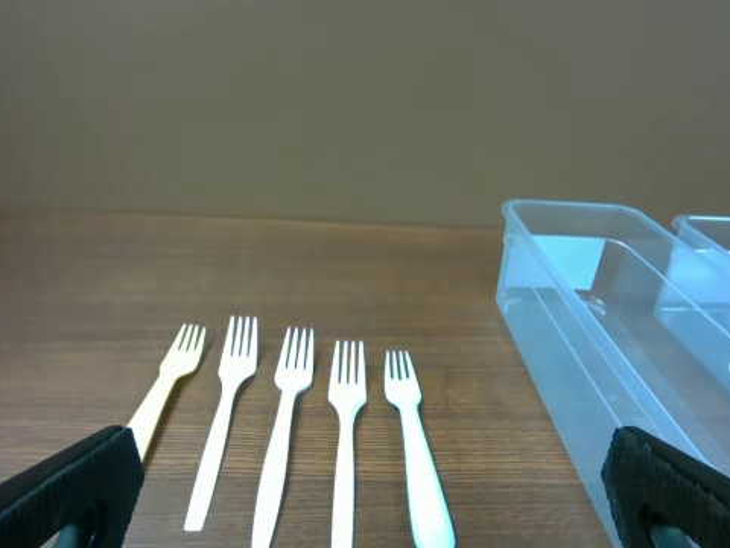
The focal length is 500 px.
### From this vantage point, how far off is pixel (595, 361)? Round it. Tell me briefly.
Relative to the camera, pixel (595, 361) sits at a depth of 28cm.

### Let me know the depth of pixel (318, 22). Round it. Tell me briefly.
In this image, the depth of pixel (318, 22) is roughly 52cm.

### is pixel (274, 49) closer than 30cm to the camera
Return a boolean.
false

